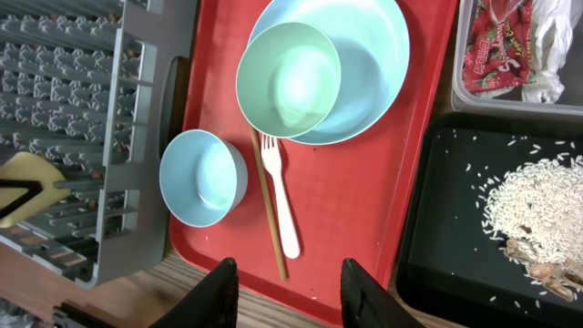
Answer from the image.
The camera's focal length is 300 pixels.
Query: which one closer to camera, the surface at [363, 36] or the surface at [555, 179]?
Result: surface at [555, 179]
Query: camera to the surface at [95, 136] distance pls
[centimeters]
Result: 46.3
Query: If I drew a straight line from the surface at [78, 301] to the surface at [363, 36], how long would it be? [centimeters]
Result: 64.5
Query: closer one? the surface at [171, 277] / the surface at [78, 301]
Result: surface at [171, 277]
Query: Depth to the surface at [231, 76], please. [centimeters]
Result: 38.7
Query: How far back from the lens is the surface at [174, 117]? [centimeters]
Result: 41.9
